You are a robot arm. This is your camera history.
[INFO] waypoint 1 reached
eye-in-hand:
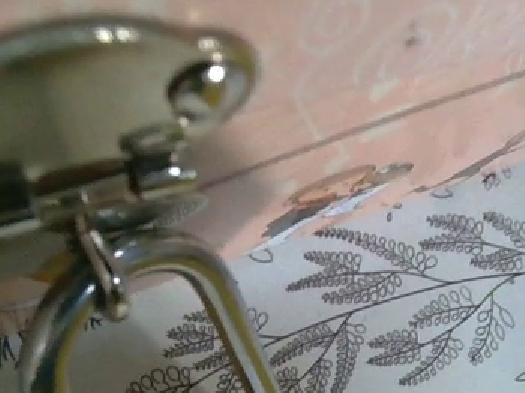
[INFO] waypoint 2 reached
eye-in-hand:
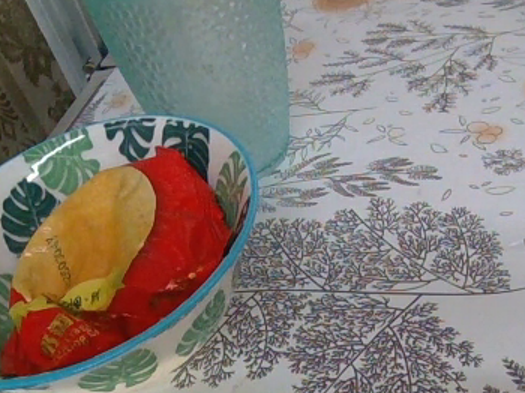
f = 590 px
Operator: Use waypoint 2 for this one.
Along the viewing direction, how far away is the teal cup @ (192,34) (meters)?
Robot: about 0.222 meters
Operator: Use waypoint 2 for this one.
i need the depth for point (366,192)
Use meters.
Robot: about 0.254 meters
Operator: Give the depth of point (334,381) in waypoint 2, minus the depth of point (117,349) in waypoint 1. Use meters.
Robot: 0.085 meters
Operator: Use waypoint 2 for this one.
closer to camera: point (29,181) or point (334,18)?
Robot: point (29,181)
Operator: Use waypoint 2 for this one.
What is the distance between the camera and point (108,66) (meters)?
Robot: about 0.459 meters
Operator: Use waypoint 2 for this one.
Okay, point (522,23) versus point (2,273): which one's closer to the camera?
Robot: point (2,273)
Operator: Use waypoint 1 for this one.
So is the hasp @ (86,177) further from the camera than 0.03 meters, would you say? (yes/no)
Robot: yes
